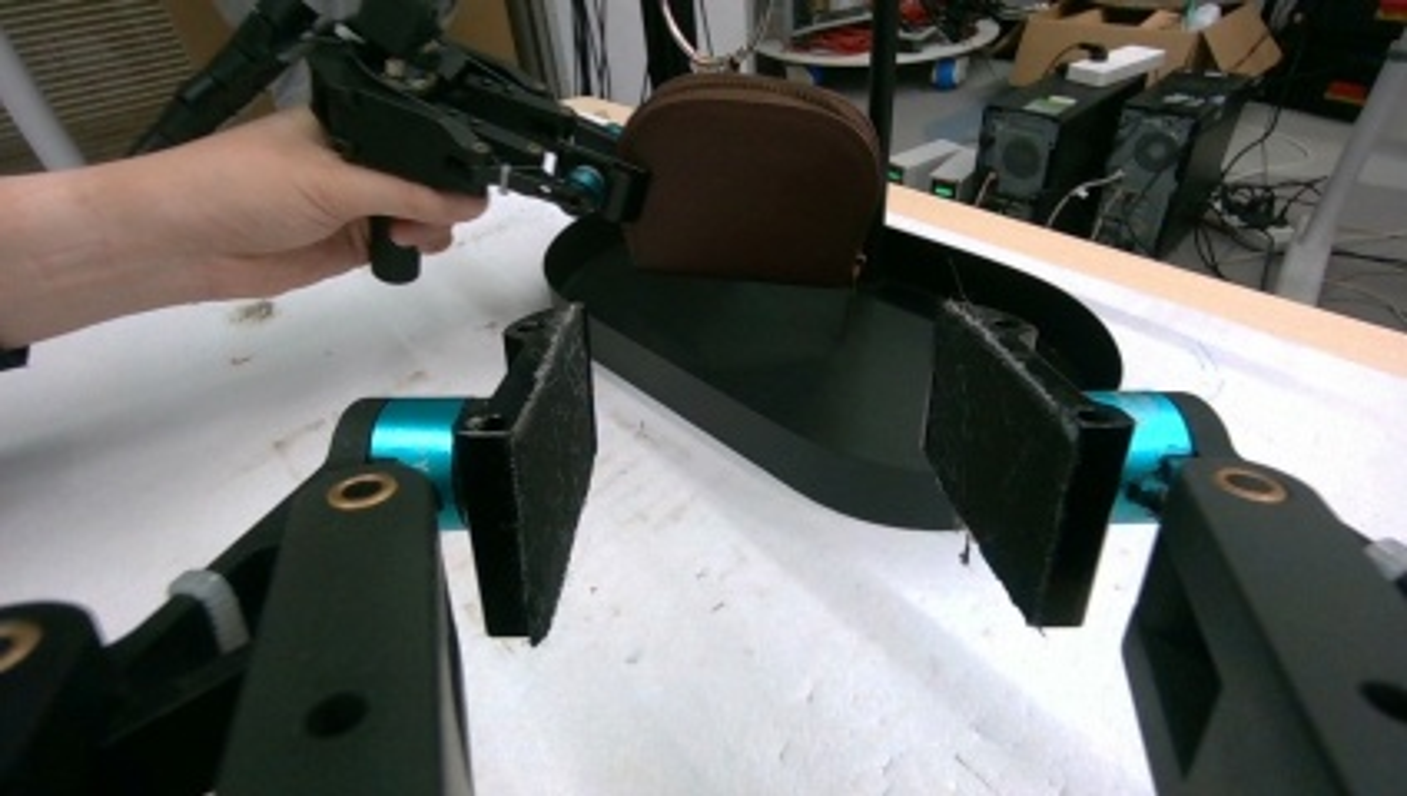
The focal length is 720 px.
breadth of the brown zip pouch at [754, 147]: 10 centimeters
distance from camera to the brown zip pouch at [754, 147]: 29 centimeters
